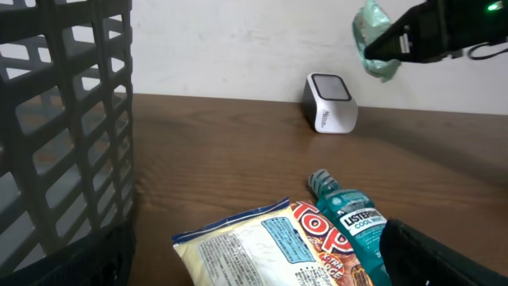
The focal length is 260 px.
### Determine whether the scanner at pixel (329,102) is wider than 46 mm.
yes

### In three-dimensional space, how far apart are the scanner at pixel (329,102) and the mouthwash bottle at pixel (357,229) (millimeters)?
About 272 mm apart.

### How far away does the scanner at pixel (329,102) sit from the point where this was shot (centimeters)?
It's about 48.3 cm away.

